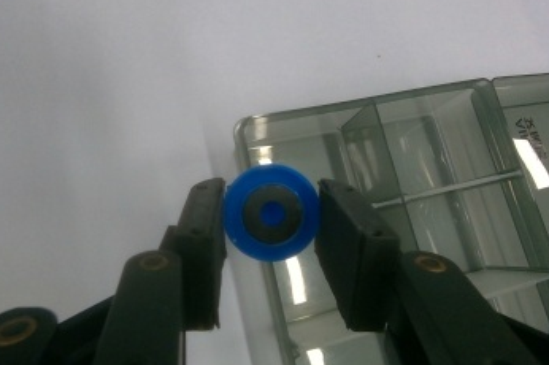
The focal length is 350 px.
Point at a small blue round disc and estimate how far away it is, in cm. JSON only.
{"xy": [270, 226], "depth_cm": 8.8}
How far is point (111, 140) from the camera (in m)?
0.181
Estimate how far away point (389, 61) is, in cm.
21.1
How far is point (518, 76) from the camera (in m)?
0.185
